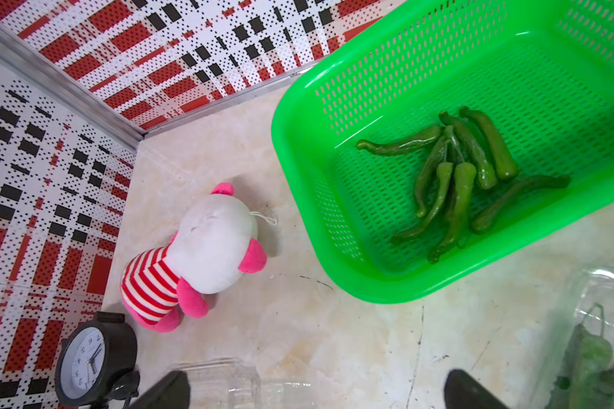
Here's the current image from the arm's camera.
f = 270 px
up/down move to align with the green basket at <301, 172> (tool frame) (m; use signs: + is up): +0.016
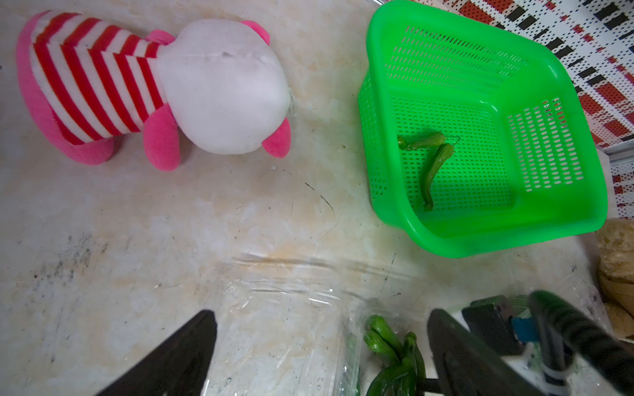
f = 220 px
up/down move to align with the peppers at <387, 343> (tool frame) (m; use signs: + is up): -0.156
